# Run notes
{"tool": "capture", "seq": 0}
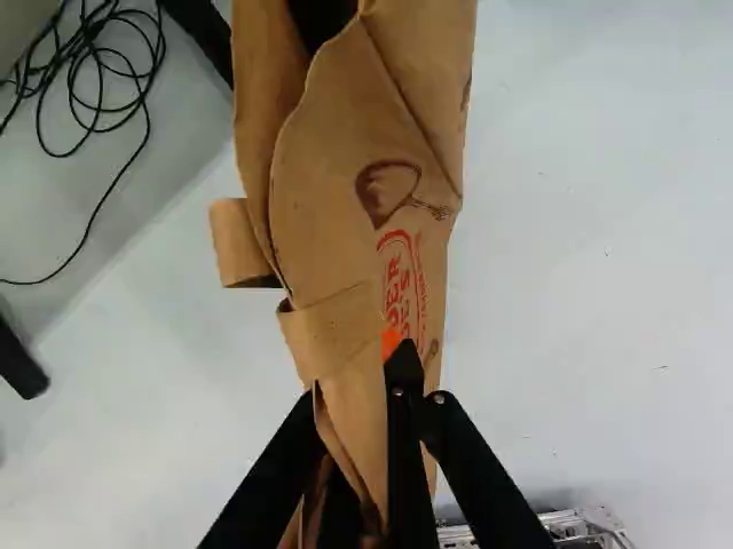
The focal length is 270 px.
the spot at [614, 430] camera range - 0.553 metres.
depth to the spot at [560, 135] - 0.512 metres.
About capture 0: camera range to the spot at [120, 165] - 0.587 metres.
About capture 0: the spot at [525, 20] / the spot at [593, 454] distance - 0.874 metres.
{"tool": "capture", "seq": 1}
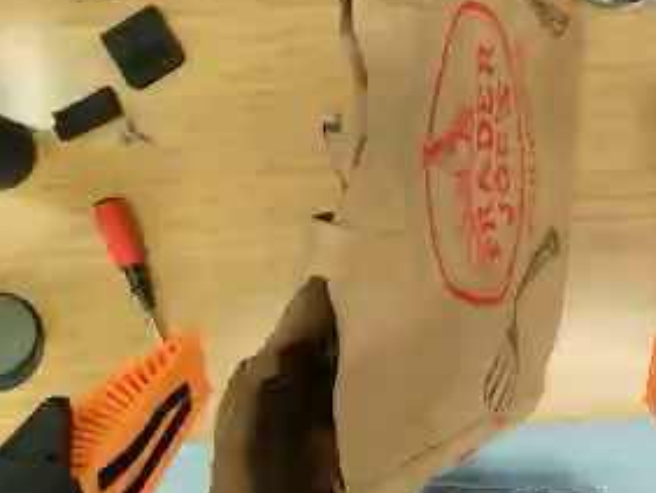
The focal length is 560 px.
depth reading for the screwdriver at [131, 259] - 0.549 metres.
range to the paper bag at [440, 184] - 0.282 metres.
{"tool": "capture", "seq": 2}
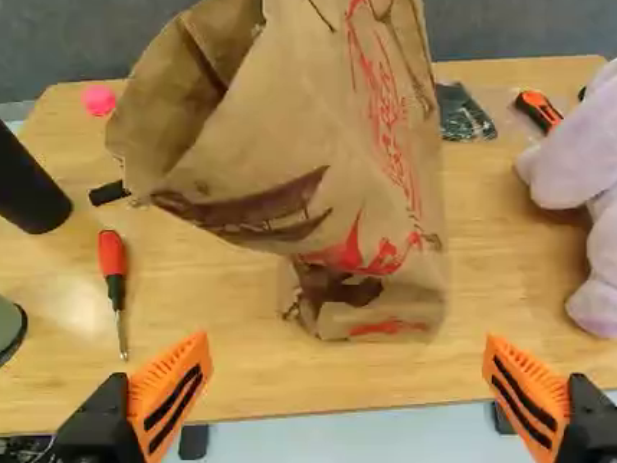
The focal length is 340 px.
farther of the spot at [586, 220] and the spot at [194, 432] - The spot at [194, 432].
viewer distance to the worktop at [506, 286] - 0.381 metres.
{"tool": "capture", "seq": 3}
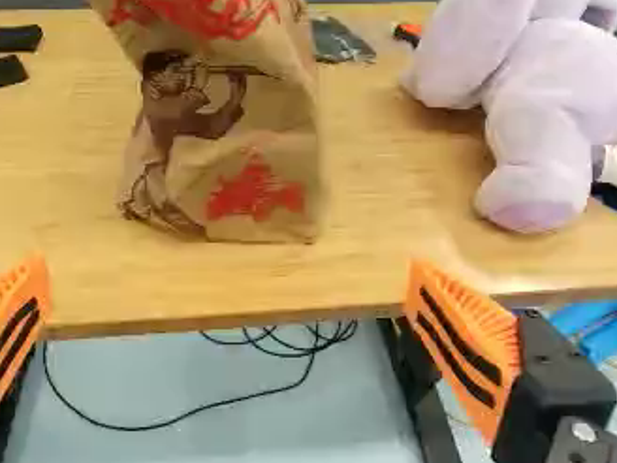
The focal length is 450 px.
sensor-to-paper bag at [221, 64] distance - 0.262 metres.
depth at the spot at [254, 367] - 1.062 metres.
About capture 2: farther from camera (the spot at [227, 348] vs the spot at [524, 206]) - The spot at [524, 206].
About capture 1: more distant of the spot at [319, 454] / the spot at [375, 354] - The spot at [319, 454].
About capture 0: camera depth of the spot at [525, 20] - 0.496 metres.
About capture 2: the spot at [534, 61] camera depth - 0.657 metres.
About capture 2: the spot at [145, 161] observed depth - 0.151 metres.
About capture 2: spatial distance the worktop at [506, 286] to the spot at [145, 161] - 0.389 metres.
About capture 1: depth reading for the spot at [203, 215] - 0.556 metres.
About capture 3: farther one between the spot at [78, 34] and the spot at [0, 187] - The spot at [78, 34].
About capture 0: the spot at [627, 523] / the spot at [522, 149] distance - 0.829 metres.
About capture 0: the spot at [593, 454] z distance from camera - 0.561 metres.
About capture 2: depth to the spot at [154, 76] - 0.152 metres.
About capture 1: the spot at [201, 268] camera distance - 0.555 metres.
